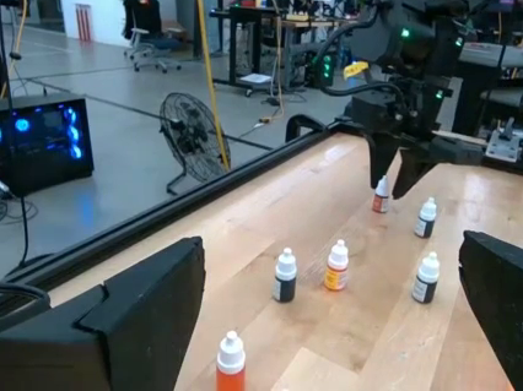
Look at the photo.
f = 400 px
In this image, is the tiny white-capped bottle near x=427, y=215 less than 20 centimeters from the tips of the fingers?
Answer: no
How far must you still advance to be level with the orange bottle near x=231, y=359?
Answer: approximately 10.0 centimeters
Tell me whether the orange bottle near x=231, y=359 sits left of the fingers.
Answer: yes
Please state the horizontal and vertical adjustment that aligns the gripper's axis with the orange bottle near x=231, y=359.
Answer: left: 5.0 centimeters / down: 14.2 centimeters
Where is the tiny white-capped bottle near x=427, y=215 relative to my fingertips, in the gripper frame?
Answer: right: 14.4 centimeters / down: 14.5 centimeters / forward: 32.0 centimeters
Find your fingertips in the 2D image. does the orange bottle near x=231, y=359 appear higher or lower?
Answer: lower
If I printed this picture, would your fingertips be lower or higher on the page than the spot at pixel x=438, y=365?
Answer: higher
